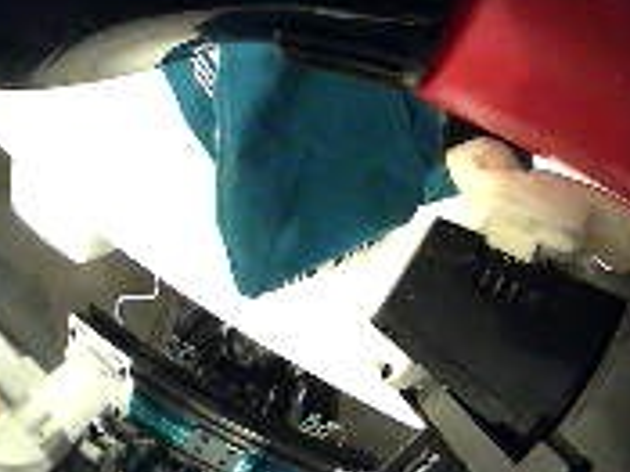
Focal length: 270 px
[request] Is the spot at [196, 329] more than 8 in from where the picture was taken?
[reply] yes
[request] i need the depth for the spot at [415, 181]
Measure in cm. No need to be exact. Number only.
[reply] 18
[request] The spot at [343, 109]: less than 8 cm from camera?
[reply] no
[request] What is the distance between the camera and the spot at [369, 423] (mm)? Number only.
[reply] 1096
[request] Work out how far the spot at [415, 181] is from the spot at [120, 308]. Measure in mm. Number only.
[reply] 1515
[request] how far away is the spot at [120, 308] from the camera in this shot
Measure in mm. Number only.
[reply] 1174
